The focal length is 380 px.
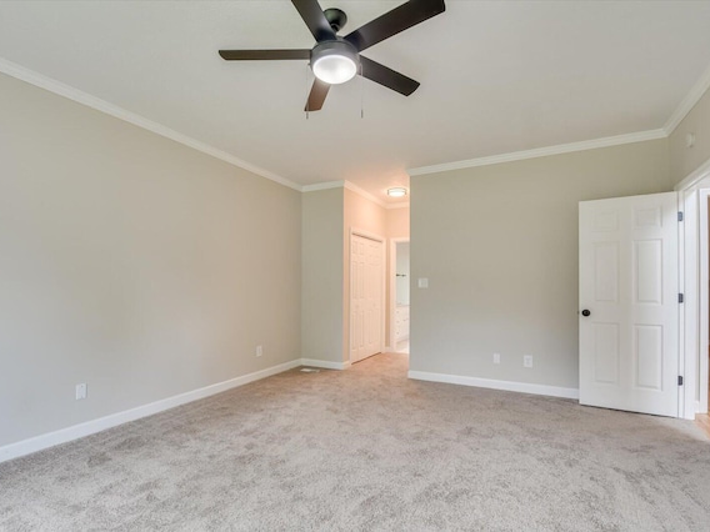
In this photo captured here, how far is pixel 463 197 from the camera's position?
4487mm

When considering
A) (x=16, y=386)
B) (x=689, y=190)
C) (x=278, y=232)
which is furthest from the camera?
(x=278, y=232)

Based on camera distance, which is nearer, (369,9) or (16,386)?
(369,9)

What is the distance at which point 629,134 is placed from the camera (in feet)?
11.8

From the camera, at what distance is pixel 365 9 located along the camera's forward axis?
2.06 metres

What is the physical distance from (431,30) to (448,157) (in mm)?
2193

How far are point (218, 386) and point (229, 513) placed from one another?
2293mm

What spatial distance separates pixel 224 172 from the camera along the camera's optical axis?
167 inches

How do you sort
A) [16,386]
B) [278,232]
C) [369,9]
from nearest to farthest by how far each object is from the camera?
[369,9] < [16,386] < [278,232]

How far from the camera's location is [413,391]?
4099 mm

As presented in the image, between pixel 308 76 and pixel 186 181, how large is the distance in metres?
1.81

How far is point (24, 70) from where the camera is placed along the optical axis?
2.63 meters

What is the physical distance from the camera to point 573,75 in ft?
8.73

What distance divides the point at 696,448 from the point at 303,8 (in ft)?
12.1

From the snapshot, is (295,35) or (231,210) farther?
(231,210)

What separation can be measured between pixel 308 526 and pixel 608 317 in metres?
3.22

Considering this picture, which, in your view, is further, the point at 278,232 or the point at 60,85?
the point at 278,232

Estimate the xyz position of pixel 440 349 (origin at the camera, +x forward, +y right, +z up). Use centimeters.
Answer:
(453, 102, -99)

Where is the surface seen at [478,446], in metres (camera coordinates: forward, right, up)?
(2.71, 0.88, -1.29)

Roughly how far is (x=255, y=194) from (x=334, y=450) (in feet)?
10.4

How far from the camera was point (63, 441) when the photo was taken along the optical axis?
2.80 meters

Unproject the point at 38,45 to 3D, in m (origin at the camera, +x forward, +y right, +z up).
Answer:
(2.38, -1.95, 1.36)

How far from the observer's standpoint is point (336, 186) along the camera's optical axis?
528 cm
